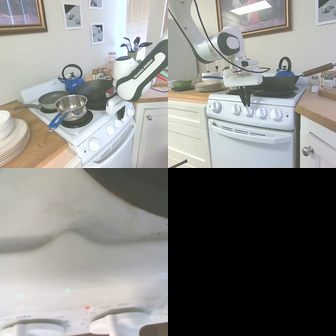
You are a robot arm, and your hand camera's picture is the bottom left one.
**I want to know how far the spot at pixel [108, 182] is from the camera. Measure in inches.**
5.4 inches.

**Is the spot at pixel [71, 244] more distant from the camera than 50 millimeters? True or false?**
True.

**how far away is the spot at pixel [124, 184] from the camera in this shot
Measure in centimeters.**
13.7 centimeters.

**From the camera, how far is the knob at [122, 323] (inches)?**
6.1 inches.

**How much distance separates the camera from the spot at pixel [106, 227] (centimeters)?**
13.6 centimeters.

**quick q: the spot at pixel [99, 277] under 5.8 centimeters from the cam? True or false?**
False.

